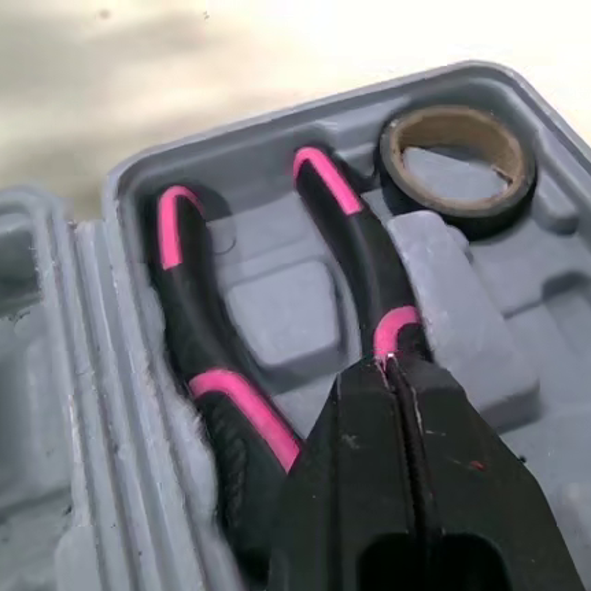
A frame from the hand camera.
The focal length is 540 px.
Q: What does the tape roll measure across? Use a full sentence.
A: The width across the tape roll works out to 1.7 inches.
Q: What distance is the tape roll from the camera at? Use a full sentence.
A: The image puts the tape roll at a depth of 5.9 inches.
